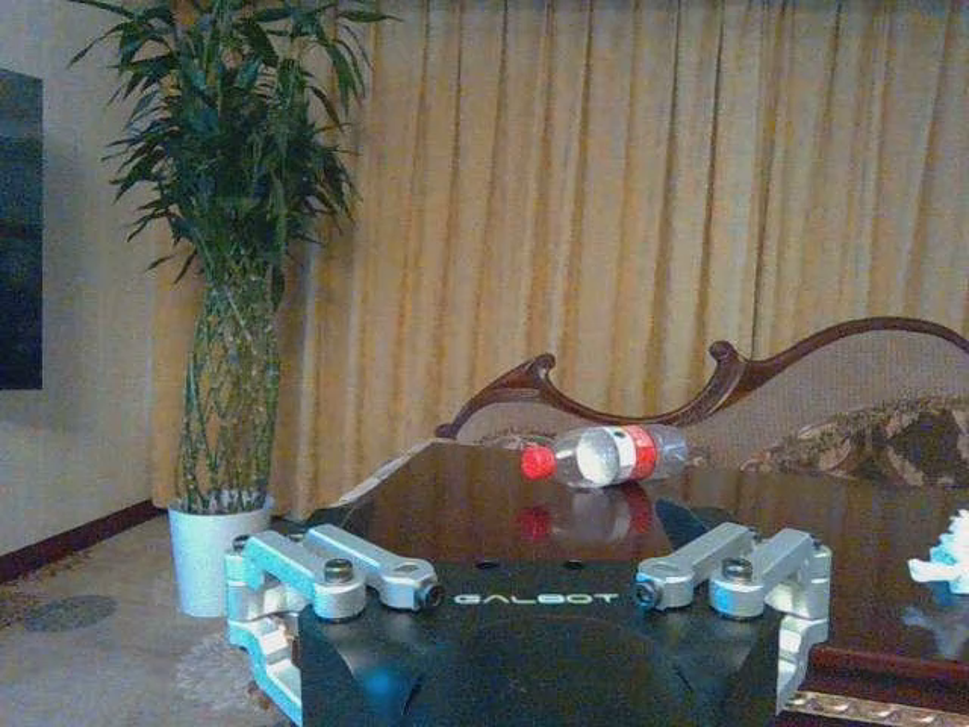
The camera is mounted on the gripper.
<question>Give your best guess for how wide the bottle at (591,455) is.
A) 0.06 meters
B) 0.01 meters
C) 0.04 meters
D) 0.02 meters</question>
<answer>A) 0.06 meters</answer>
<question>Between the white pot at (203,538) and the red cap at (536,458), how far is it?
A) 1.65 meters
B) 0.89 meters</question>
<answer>A) 1.65 meters</answer>
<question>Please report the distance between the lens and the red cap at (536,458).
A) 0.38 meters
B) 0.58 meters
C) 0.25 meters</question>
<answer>B) 0.58 meters</answer>
